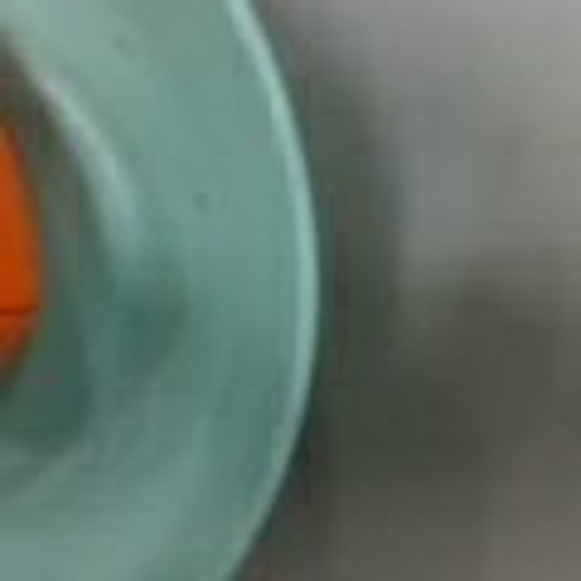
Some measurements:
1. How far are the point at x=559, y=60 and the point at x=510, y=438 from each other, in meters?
about 0.07 m
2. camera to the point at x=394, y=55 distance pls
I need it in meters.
about 0.12 m
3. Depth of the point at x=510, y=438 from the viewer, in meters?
about 0.13 m
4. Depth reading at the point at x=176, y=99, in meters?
about 0.11 m
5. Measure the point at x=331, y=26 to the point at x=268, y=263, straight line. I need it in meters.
about 0.05 m
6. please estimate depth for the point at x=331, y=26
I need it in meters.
about 0.12 m
